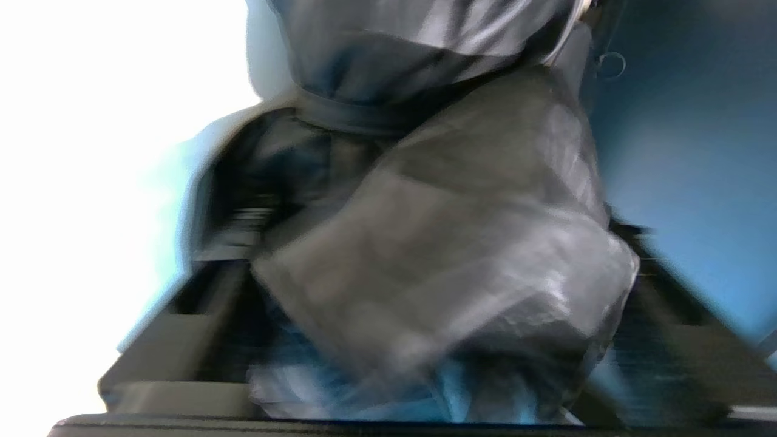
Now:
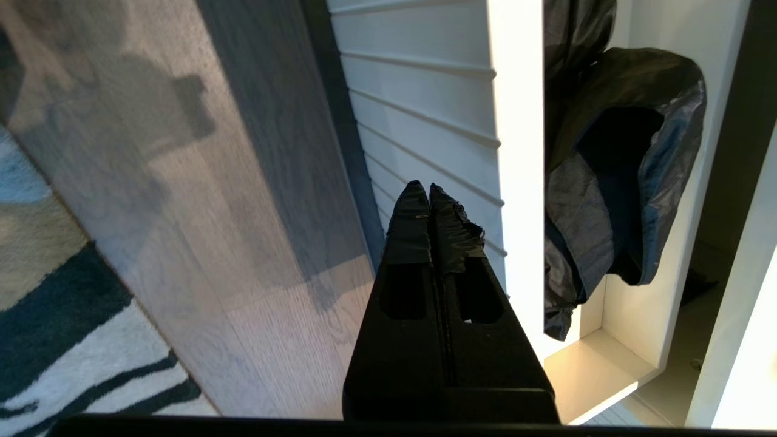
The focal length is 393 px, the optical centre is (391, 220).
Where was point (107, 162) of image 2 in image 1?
out of view
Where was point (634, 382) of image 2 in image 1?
out of view
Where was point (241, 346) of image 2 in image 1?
out of view
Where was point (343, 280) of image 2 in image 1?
out of view
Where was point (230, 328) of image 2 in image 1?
out of view
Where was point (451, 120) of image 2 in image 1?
out of view
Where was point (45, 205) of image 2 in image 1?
out of view
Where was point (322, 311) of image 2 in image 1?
out of view
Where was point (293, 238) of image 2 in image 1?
out of view
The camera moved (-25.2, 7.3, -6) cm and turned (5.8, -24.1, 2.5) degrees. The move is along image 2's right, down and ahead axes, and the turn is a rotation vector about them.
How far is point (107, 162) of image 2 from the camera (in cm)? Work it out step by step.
Same point in image 1: out of view, so can't triangulate
Depth by eye ≈ 43.4 cm
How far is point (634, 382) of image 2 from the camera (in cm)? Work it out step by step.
Same point in image 1: out of view, so can't triangulate
Depth by eye ≈ 37.0 cm
